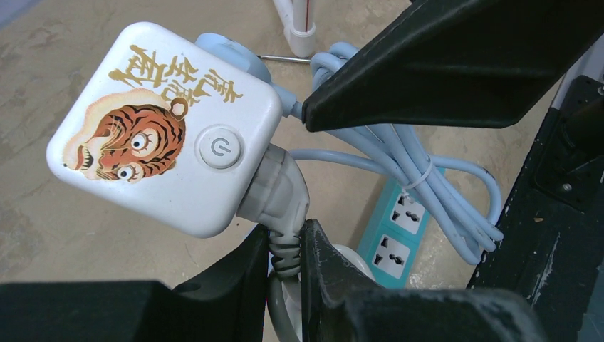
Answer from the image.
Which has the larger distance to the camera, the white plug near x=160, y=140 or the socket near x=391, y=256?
socket
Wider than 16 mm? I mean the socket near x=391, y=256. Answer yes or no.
yes
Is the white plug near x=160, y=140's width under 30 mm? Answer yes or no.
no
